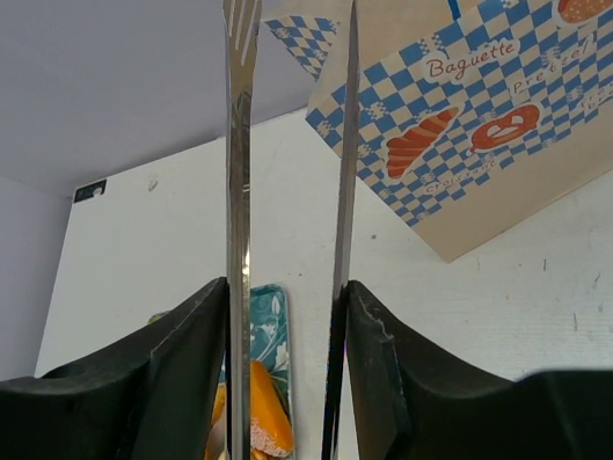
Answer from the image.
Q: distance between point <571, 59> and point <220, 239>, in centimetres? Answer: 52.1 cm
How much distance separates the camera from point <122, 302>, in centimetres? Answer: 78.2 cm
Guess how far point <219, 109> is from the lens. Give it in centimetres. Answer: 72.2 cm
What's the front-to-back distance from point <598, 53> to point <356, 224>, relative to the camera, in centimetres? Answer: 27.6 cm
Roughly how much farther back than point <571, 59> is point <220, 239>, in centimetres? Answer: 40.1 cm
